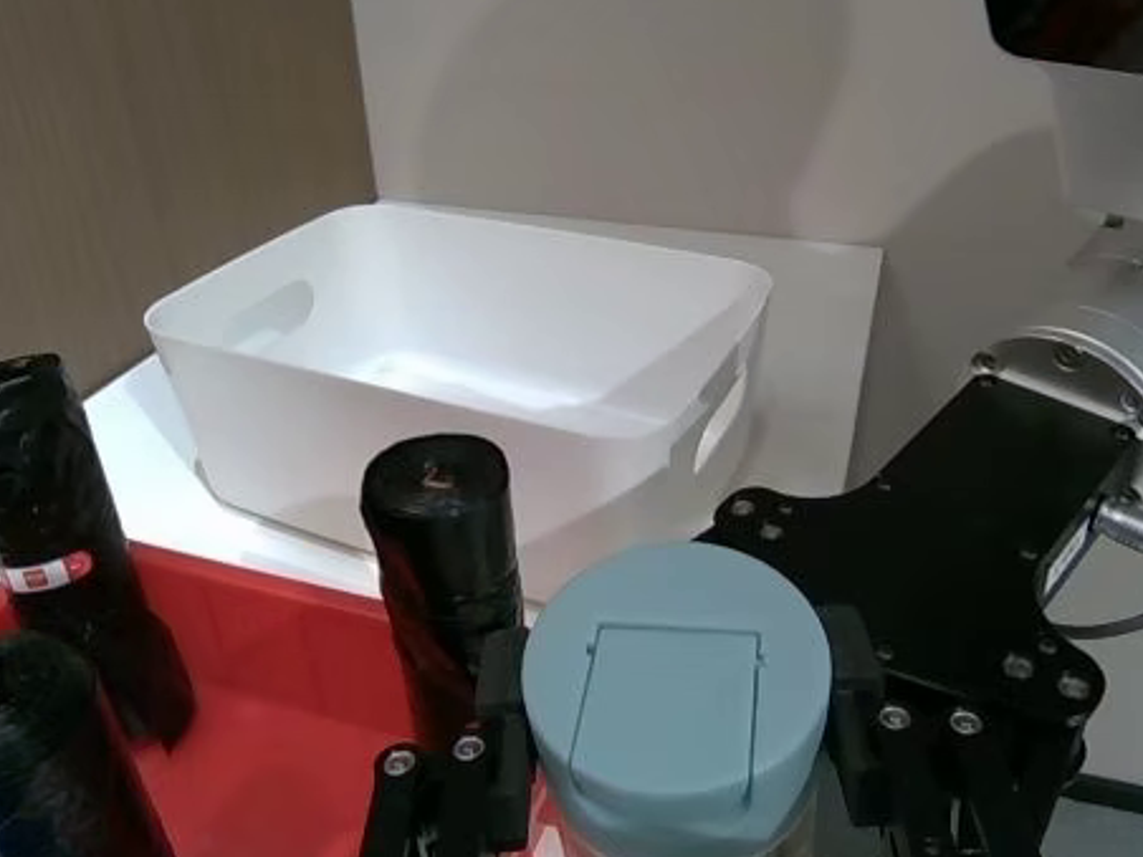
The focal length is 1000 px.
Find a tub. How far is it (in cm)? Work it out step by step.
Location: (671, 688)
Endpoints: (527, 705), (828, 705)
Size in pixels = 828 - 527 = 301 px
True size ≈ 4.8 cm
Depth = focal length · true size / size in pixels = 1000 · 4.8 / 301 = 15.9 cm
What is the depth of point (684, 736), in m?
0.156
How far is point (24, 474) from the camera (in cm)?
35.5
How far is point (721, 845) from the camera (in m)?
0.156
